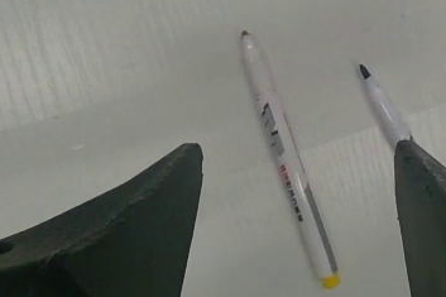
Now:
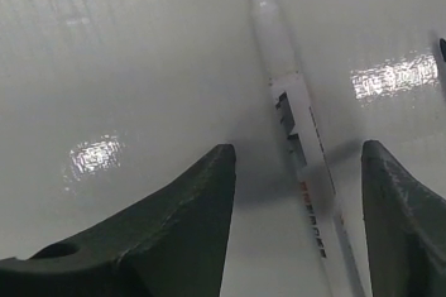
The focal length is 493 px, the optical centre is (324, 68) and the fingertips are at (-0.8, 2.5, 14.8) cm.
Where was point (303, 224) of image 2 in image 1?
[283, 196]
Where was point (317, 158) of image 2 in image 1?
[291, 148]
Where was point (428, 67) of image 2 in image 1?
[354, 83]
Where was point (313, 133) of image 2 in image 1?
[287, 130]
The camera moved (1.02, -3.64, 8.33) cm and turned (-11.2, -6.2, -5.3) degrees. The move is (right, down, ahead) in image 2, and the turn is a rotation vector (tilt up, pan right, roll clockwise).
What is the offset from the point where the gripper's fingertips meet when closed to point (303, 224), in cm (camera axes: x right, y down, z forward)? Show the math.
Same point in image 1: (283, 196)
Lens distortion: small
With the camera's turn undone = (283, 196) rotated by (11.2, 6.2, 5.3) degrees = (330, 95)
Parallax in y = 95 − 224 = -129 px
Pixels from centre = 95 − 68 = 27 px
Depth = (focal length × move down − pixels from centre × move ahead) / parallax = (493 × (-3.64) − 27 × 8.33) / (-129) = (-1794.52 − 224.91) / (-129) = -2019.43 / (-129) = 15.7 cm
Right of the camera = (x − centre x) × depth / focal length = (303 − 324) × 15.7 / 493 = -0.7 cm
Down from the camera = (y − centre y) × depth / focal length = (224 − 68) × 15.7 / 493 = 5.0 cm
From the fingertips = (right, down, depth) − fingertips = (-0.7, 5.0, 15.7) − (-0.8, 2.5, 14.8) = (0.1, 2.5, 0.9) cm
Would closing now pinch that exact spot? no
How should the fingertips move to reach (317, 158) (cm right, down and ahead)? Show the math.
Same point in image 1: (291, 148)
Lens distortion: small
With the camera's turn undone = (291, 148) rotated by (11.2, 6.2, 5.3) degrees = (342, 50)
Parallax in y = 50 − 158 = -108 px
Pixels from centre = 50 − 68 = -18 px
Depth = (focal length × move down − pixels from centre × move ahead) / parallax = (493 × (-3.64) − (-18) × 8.33) / (-108) = (-1794.52 − (-149.94)) / (-108) = -1644.58 / (-108) = 15.2 cm
Right of the camera = (x − centre x) × depth / focal length = (317 − 324) × 15.2 / 493 = -0.2 cm
Down from the camera = (y − centre y) × depth / focal length = (158 − 68) × 15.2 / 493 = 2.8 cm
From the fingertips = (right, down, depth) − fingertips = (-0.2, 2.8, 15.2) − (-0.8, 2.5, 14.8) = (0.6, 0.3, 0.4) cm
Would closing now pinch that exact spot? yes
